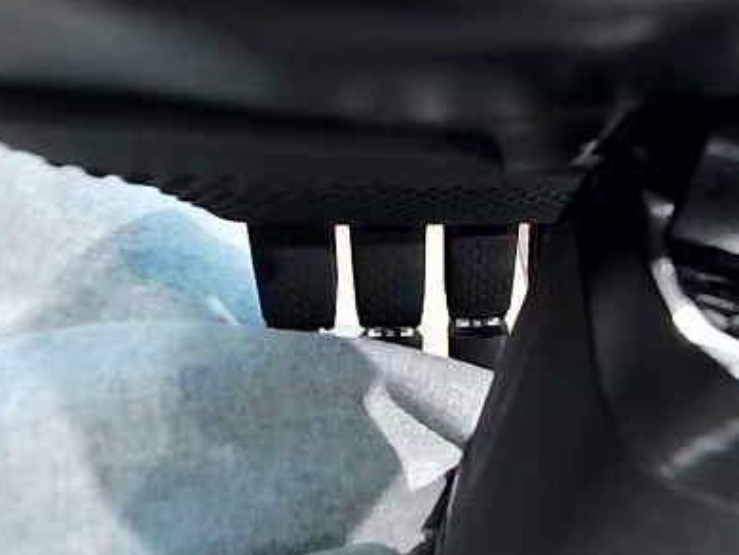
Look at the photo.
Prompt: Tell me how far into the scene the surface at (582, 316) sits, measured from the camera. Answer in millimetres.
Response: About 61 millimetres from the camera.

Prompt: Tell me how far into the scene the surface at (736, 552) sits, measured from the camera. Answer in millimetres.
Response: About 56 millimetres from the camera.

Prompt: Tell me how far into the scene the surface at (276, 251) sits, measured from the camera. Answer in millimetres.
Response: About 110 millimetres from the camera.

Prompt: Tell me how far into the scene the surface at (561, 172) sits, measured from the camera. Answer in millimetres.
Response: About 70 millimetres from the camera.

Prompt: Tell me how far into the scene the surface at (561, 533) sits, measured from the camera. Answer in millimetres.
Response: About 65 millimetres from the camera.

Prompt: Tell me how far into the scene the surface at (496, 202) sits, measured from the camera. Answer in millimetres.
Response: About 82 millimetres from the camera.

